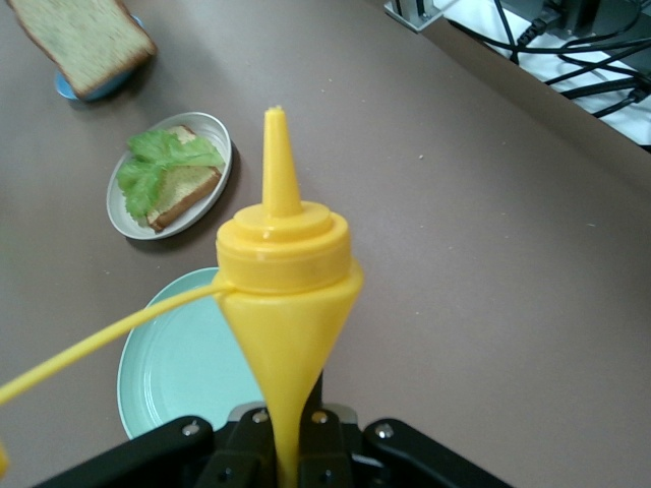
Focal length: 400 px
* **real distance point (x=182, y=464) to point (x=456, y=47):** 519 millimetres.
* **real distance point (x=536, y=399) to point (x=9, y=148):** 941 millimetres.
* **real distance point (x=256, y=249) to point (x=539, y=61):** 460 millimetres.
